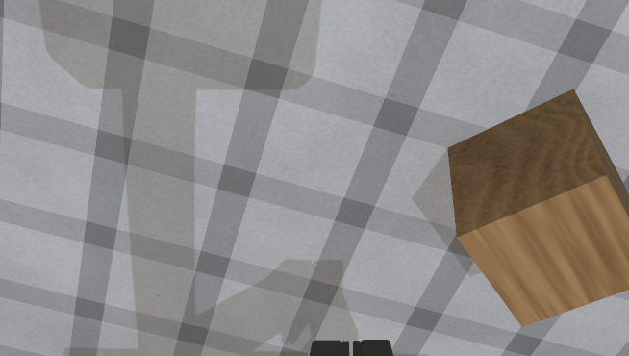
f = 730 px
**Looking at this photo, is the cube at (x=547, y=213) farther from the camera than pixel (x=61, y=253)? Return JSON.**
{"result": false}

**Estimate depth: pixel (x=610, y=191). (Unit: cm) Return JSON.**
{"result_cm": 13.0}

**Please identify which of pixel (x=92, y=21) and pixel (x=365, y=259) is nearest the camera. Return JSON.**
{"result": "pixel (x=92, y=21)"}

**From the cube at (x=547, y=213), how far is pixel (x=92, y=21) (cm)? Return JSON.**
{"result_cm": 9.8}

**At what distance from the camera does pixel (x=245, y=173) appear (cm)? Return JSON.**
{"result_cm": 17.2}

